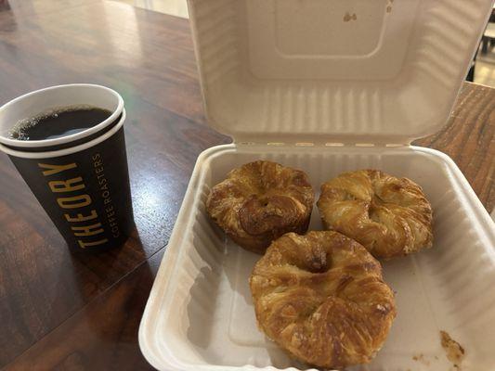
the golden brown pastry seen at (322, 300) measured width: 87 mm
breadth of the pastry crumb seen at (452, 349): 10 mm
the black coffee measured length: 65 mm
